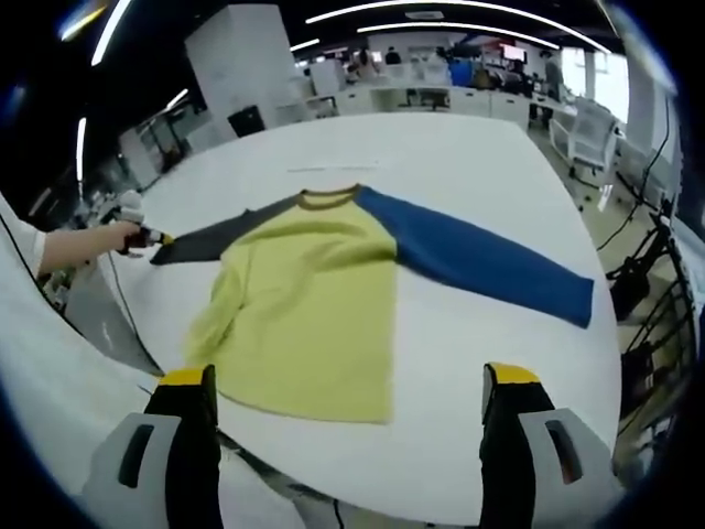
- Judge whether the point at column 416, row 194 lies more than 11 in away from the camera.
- Yes.
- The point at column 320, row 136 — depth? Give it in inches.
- Roughly 31.3 in.
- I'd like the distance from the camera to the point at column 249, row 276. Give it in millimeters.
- Roughly 346 mm.
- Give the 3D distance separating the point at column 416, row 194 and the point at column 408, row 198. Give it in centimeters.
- Roughly 2.3 cm.
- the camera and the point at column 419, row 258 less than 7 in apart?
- No.
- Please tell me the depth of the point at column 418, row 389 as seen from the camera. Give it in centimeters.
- Roughly 19.9 cm.
